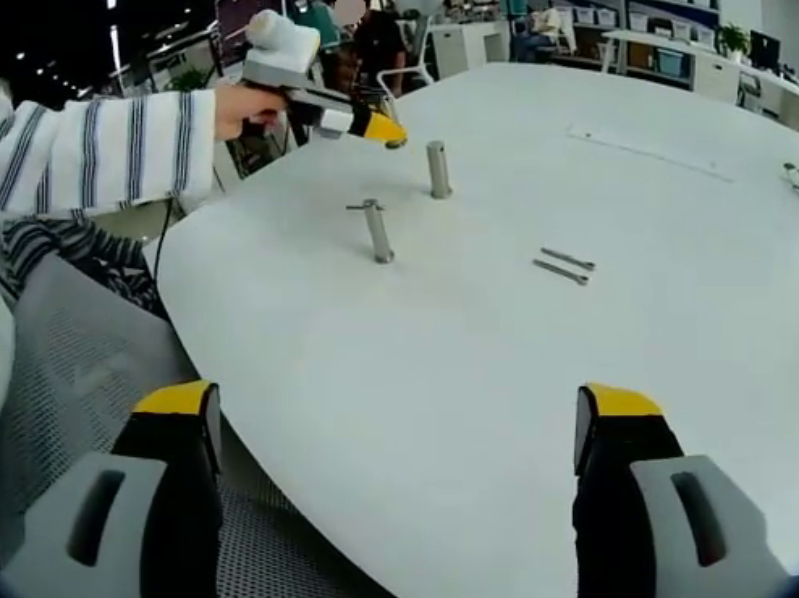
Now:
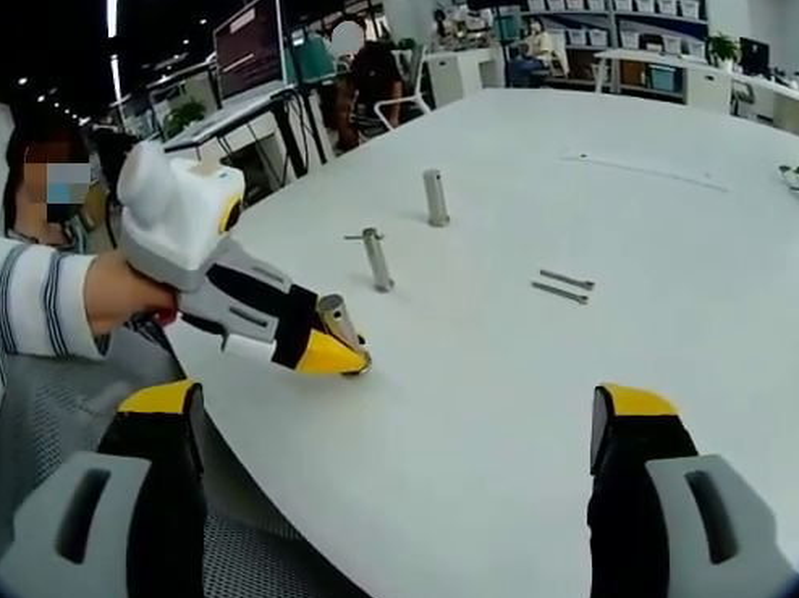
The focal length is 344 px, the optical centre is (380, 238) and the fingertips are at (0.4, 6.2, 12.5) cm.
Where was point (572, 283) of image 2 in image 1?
[573, 263]
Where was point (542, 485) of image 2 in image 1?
[532, 474]
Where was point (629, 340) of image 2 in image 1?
[627, 326]
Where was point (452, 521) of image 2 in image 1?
[444, 503]
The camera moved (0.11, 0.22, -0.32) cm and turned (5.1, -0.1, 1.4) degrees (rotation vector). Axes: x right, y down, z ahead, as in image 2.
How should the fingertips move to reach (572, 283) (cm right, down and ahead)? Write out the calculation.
In image 1: (573, 263)
Lens distortion: too large to triangulate
Estimated depth ≈ 26.5 cm
Right of the camera ≈ 16.7 cm
Down from the camera ≈ 3.9 cm
From the fingertips = (right, down, depth) − fingertips = (16.7, 3.9, 26.5) − (0.4, 6.2, 12.5) = (16.3, -2.3, 14.0) cm
Between the fingers? no
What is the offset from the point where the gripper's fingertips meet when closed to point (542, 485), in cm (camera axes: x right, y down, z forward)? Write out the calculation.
In image 1: (532, 474)
Lens distortion: too large to triangulate
Estimated depth ≈ 13.9 cm
Right of the camera ≈ 9.1 cm
Down from the camera ≈ 13.8 cm
From the fingertips = (right, down, depth) − fingertips = (9.1, 13.8, 13.9) − (0.4, 6.2, 12.5) = (8.7, 7.6, 1.4) cm
Between the fingers? no
